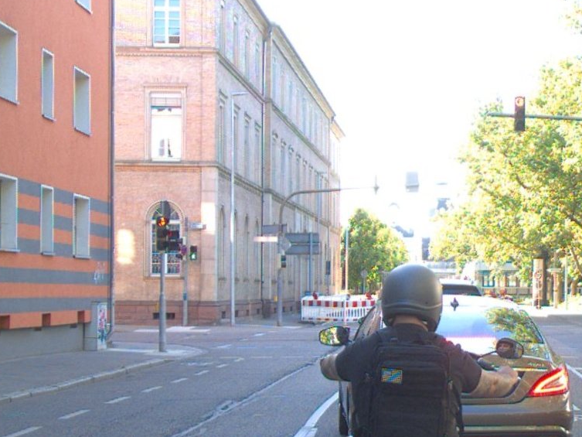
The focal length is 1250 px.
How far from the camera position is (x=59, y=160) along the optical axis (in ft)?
92.1

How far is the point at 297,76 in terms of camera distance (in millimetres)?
72361

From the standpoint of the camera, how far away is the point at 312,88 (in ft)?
259

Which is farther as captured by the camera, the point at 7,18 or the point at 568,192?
the point at 568,192

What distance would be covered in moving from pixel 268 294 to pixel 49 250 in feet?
111

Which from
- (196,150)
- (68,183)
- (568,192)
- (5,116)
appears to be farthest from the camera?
(568,192)

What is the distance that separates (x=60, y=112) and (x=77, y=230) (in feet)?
10.8

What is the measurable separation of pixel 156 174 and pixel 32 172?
23.1 meters

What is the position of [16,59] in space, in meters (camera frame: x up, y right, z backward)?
(2.93, -5.30, -25.65)

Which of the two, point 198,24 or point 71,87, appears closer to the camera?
point 71,87

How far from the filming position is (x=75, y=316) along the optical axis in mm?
29165

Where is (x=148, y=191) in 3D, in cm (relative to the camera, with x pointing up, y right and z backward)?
(97, -543, -4951)

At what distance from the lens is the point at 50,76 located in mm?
27898

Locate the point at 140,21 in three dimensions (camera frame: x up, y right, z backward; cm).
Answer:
(719, -571, -4986)

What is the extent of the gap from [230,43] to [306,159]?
79.6ft

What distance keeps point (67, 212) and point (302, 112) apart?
47614mm

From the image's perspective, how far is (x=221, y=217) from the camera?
169ft

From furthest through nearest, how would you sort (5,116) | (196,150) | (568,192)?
(568,192) > (196,150) > (5,116)

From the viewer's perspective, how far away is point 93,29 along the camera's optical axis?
30772 mm

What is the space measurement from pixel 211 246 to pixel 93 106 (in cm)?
1877

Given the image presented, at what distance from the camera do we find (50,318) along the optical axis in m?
27.5

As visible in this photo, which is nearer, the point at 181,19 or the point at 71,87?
the point at 71,87

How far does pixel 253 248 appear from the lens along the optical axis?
191 ft
